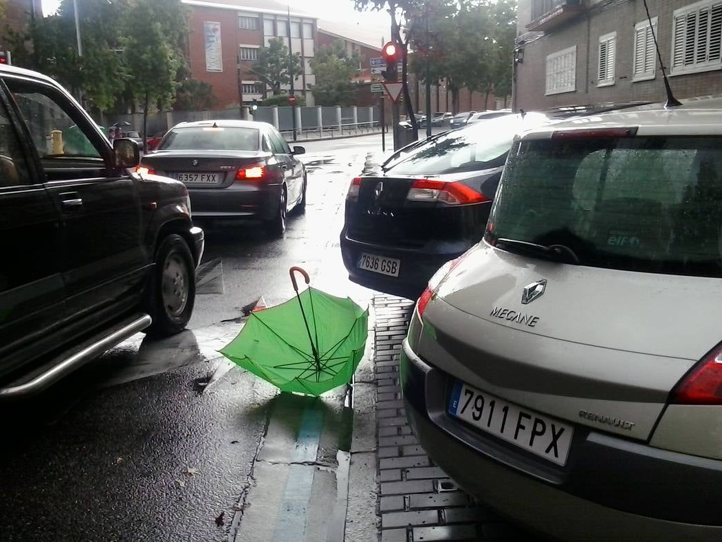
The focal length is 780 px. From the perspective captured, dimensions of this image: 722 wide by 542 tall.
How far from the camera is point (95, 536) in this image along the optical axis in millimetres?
3179

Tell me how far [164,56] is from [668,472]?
41311 mm

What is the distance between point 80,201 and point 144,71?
38.1 m

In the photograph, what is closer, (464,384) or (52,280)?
(464,384)

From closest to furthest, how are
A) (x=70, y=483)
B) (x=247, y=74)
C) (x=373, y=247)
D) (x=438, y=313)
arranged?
(x=438, y=313)
(x=70, y=483)
(x=373, y=247)
(x=247, y=74)

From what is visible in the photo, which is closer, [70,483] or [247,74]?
[70,483]

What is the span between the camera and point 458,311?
2.84m

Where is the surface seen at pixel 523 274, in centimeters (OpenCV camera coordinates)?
(58, 1, 277)

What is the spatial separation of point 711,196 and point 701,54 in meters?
15.2

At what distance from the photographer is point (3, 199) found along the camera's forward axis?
12.4ft

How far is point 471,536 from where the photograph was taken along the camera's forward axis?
3088 millimetres

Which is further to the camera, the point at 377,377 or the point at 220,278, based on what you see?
the point at 220,278

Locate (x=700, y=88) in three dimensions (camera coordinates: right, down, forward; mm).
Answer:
(6920, -3722, 15874)

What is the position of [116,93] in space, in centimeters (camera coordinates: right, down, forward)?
(-1197, -867, 3849)

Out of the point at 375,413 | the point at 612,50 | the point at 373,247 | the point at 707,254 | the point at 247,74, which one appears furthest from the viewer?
the point at 247,74

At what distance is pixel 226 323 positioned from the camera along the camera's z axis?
6.40 metres

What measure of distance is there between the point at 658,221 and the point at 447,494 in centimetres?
159

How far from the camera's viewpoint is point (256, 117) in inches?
1966

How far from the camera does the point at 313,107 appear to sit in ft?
175

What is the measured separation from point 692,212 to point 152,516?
8.07 feet

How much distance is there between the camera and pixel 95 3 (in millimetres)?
32040

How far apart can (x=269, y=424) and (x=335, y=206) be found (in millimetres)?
10427

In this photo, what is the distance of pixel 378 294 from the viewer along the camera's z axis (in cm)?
746
